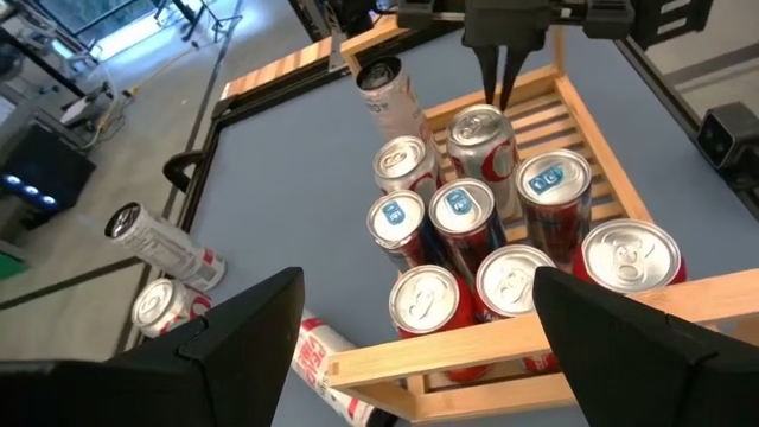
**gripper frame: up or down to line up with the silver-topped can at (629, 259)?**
down

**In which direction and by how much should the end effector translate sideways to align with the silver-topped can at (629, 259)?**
14.7 cm to the right

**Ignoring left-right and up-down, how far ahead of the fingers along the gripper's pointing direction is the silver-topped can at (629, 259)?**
12.4 cm

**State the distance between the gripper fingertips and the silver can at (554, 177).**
21.8 cm

